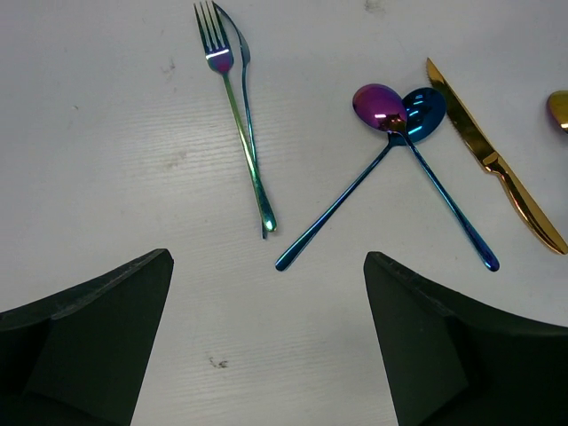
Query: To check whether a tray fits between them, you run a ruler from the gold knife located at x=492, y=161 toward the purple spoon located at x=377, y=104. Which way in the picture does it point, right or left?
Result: left
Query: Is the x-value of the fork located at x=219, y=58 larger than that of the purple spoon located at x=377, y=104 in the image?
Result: no
